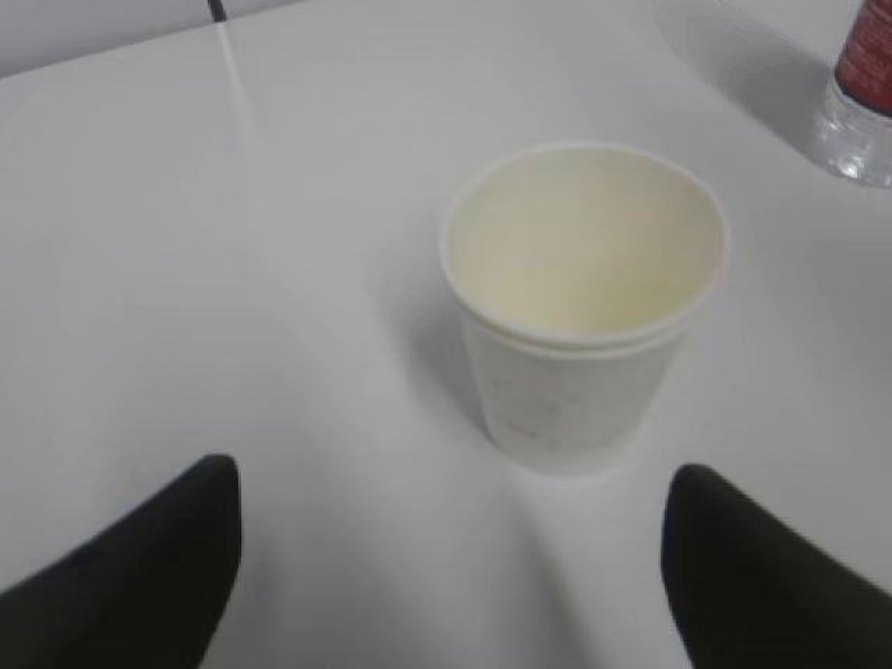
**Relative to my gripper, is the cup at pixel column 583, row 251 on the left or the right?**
right

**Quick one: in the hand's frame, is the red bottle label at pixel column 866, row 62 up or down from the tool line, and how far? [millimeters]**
up 67

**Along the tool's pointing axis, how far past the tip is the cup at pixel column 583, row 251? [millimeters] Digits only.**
107

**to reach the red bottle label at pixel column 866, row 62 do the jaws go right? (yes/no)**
Yes

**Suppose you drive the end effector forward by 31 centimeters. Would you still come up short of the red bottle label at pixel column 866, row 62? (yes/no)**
No

